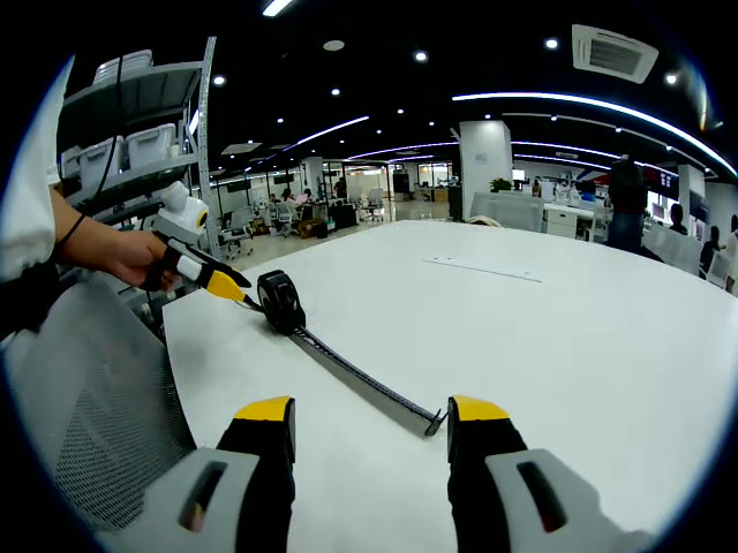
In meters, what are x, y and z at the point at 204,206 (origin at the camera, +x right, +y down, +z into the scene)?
(-0.243, -0.114, 0.279)

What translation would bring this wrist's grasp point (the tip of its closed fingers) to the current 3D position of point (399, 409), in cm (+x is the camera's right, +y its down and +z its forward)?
(2.1, 5.4, 8.0)

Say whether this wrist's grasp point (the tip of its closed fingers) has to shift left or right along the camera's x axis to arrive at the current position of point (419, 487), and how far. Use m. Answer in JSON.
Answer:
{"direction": "right", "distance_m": 0.030}

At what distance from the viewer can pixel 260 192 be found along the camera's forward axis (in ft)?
16.992

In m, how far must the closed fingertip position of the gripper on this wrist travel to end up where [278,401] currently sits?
0.056

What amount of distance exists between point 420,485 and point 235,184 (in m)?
6.313

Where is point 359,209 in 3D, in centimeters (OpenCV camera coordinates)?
(-29.2, -168.8, 522.9)

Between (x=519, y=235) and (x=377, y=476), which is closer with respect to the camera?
(x=377, y=476)

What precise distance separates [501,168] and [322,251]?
512.0 centimetres

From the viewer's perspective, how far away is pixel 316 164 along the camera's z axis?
5305mm

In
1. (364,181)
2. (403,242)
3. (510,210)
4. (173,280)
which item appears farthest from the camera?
(364,181)

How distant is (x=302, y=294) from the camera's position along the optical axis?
1.556 feet

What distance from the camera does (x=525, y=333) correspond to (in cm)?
28.2

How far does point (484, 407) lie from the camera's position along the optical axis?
0.083m

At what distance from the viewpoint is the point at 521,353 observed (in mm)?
249

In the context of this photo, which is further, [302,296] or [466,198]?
[466,198]

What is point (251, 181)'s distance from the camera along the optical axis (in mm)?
5016

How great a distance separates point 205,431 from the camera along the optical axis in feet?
0.562

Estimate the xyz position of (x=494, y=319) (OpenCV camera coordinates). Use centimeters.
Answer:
(18.0, 5.1, 32.6)

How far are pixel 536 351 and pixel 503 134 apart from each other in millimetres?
5655

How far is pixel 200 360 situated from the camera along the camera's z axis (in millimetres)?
283

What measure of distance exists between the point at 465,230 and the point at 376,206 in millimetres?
4510

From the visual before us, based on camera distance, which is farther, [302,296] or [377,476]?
[302,296]

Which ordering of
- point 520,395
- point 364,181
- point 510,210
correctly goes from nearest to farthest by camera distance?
point 520,395 < point 510,210 < point 364,181

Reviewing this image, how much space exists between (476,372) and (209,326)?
43.8cm

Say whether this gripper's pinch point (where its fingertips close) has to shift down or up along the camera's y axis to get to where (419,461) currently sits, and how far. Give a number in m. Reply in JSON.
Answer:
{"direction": "down", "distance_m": 0.076}

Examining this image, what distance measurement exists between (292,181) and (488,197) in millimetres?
5345
